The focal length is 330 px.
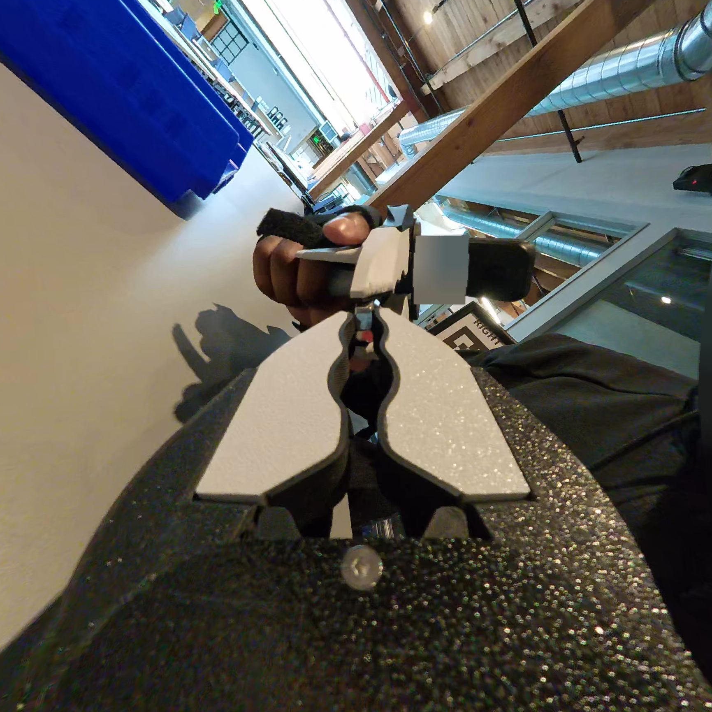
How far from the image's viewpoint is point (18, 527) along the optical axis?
0.345ft

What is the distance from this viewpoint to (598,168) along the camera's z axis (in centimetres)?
280.2

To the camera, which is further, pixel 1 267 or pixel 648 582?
pixel 1 267

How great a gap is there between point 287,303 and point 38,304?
129 millimetres

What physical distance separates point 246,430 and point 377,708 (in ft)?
0.17

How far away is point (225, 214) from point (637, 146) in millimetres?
3737

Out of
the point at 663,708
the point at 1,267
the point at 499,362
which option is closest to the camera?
the point at 663,708

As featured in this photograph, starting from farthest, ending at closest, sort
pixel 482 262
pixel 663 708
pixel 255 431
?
pixel 482 262 → pixel 255 431 → pixel 663 708

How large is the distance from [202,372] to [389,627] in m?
0.20

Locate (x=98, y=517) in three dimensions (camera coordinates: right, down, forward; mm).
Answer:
(-91, 57, 123)

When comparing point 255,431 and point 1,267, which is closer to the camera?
point 255,431

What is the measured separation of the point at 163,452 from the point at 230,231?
453 millimetres

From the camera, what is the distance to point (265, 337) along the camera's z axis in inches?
13.00

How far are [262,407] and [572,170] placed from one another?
4095mm

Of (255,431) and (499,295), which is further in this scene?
(499,295)

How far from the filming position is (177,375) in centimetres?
19.9

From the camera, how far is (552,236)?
3468 mm

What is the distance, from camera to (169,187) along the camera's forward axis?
1.139 ft

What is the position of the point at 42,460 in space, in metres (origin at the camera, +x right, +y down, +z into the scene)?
(-0.108, 0.036, 0.120)

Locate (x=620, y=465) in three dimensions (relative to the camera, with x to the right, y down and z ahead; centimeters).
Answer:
(19.9, 8.1, 24.5)

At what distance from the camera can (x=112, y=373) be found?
16.5cm

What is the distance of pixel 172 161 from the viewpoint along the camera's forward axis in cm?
33.6

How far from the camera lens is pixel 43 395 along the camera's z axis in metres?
0.13
